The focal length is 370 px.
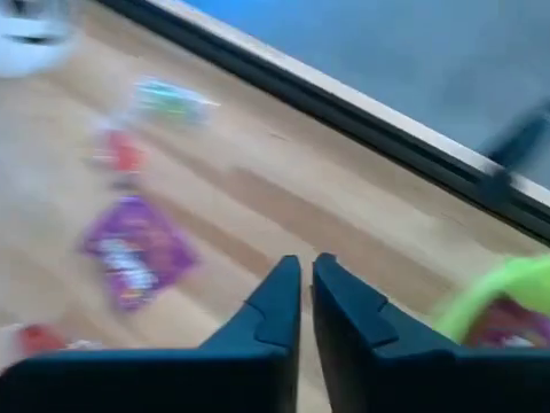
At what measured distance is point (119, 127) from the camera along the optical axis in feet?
1.120

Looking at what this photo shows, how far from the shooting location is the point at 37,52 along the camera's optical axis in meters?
0.348

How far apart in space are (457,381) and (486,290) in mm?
161

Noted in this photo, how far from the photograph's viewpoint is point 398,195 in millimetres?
306

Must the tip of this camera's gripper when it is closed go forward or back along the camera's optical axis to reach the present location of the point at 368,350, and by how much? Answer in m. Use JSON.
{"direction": "back", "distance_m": 0.050}

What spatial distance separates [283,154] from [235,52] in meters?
0.107

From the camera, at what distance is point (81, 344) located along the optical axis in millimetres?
291

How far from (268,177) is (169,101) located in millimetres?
119

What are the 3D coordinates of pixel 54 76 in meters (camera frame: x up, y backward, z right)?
(0.128, -0.363, -0.217)

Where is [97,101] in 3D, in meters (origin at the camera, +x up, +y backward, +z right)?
(0.100, -0.351, -0.168)

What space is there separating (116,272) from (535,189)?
336 millimetres

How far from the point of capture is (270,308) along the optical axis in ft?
0.234

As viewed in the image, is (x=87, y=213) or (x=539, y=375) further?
(x=87, y=213)

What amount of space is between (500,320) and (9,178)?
0.402m

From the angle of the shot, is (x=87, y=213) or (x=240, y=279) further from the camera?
(x=87, y=213)

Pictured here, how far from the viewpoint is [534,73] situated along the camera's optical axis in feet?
4.134

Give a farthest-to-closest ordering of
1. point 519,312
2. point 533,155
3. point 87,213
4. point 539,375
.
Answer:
point 87,213
point 533,155
point 519,312
point 539,375

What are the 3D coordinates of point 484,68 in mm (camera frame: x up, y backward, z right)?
(472, -1276, 714)

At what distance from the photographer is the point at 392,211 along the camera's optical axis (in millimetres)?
303

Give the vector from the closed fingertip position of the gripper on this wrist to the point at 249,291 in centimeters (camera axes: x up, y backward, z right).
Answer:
(-4.8, -18.5, -3.0)

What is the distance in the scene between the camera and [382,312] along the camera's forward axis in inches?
2.77

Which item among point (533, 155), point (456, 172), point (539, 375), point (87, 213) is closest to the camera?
point (539, 375)

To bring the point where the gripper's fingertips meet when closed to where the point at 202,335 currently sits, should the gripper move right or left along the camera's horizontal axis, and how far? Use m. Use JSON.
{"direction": "left", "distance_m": 0.066}

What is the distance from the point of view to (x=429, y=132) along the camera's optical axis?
0.314 m

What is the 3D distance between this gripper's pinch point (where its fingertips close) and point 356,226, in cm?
20.1

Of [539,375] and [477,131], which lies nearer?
[539,375]

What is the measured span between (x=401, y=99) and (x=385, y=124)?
1.049 metres
